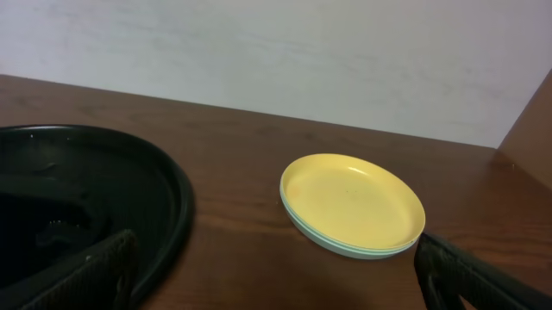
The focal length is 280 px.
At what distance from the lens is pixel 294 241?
1.028 feet

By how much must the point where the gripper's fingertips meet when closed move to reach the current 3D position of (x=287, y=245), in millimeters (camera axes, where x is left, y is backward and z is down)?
(-16, -211, 66)

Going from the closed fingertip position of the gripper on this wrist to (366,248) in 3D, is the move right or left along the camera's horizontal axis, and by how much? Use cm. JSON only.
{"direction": "right", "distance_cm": 9.9}

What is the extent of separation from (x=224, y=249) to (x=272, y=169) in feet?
0.537

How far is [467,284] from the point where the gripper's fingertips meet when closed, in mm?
55

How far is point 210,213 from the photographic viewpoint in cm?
33.3

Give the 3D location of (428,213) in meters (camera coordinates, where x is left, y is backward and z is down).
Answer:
(-0.218, -0.392, 0.085)

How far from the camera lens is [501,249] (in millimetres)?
352

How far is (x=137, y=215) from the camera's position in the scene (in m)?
0.310

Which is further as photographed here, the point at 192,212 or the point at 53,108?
the point at 53,108

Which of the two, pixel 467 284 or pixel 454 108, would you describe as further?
pixel 454 108

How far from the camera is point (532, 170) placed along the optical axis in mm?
554

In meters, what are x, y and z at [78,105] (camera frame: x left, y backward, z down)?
(0.365, -0.521, -0.091)

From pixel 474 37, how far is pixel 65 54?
79.8 cm

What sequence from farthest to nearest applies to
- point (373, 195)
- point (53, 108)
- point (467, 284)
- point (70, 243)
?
1. point (53, 108)
2. point (373, 195)
3. point (70, 243)
4. point (467, 284)

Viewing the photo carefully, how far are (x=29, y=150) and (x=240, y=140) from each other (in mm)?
292

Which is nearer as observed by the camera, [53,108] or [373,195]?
[373,195]

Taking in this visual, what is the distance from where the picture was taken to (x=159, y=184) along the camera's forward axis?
14.01 inches

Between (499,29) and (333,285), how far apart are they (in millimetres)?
570

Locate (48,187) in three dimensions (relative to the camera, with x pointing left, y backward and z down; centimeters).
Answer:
(25.9, -32.0, 3.9)

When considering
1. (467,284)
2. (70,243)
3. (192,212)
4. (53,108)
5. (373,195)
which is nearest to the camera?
(467,284)

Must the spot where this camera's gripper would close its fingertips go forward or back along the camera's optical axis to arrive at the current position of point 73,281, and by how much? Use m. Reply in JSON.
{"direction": "back", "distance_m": 0.029}

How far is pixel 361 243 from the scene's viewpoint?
321 millimetres

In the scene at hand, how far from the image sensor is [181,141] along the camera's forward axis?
463 millimetres

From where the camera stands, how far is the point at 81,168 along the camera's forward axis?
0.364 metres

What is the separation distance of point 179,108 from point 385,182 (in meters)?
0.411

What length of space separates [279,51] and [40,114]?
0.436 meters
